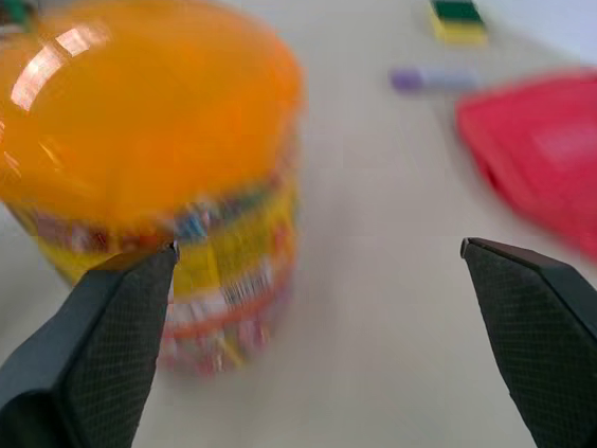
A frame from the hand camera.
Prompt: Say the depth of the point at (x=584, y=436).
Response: 0.062 metres

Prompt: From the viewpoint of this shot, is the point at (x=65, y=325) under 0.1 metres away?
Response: yep

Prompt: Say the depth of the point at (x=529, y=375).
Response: 0.074 metres

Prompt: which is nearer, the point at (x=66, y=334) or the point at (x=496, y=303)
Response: the point at (x=66, y=334)

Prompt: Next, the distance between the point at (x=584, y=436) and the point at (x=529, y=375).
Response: 0.014 metres

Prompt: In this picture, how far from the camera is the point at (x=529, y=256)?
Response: 0.080 metres

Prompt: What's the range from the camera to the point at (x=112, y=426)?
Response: 0.067 metres

